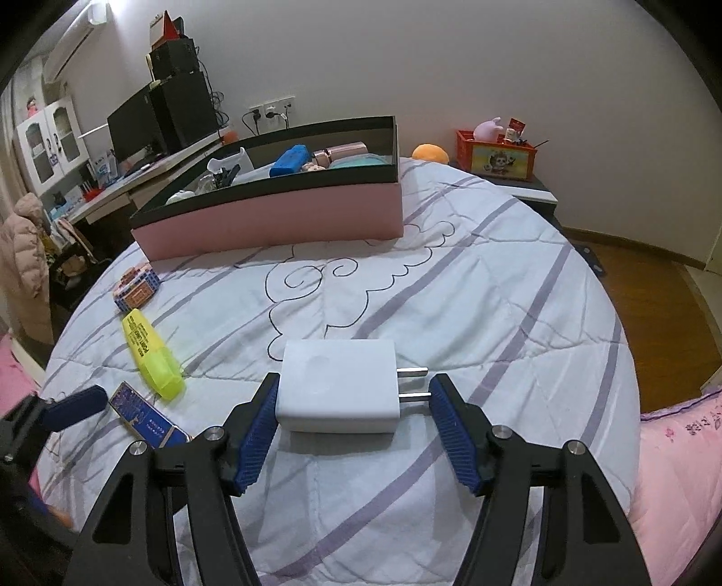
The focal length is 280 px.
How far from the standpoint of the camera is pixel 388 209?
0.185m

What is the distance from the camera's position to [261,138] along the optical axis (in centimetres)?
34.9

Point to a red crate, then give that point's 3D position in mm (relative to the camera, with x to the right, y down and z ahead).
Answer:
(497,156), at (563, -610, 882)

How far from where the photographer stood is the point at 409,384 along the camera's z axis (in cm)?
12.2

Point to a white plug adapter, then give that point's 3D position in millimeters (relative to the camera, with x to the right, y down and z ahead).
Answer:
[339, 386], at (-6, 30, 105)

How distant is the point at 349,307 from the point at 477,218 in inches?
5.28

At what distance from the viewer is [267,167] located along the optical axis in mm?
270

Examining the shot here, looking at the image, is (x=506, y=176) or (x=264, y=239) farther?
(x=506, y=176)

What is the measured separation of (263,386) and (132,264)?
0.950 feet

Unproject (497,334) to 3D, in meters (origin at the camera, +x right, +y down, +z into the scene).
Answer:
(0.073, 0.013, 0.130)

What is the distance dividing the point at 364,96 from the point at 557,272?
121.8 cm

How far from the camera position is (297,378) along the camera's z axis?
4.22 inches

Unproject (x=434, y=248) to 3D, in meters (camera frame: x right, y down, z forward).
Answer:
(0.054, -0.042, 0.184)

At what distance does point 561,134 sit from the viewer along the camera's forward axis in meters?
0.858

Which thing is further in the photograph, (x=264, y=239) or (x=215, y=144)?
(x=215, y=144)

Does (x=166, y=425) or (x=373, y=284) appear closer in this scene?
(x=166, y=425)

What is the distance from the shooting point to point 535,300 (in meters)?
0.140

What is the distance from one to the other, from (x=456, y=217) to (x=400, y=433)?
0.574 feet

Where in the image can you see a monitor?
(136, 131)

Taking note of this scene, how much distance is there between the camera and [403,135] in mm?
1078
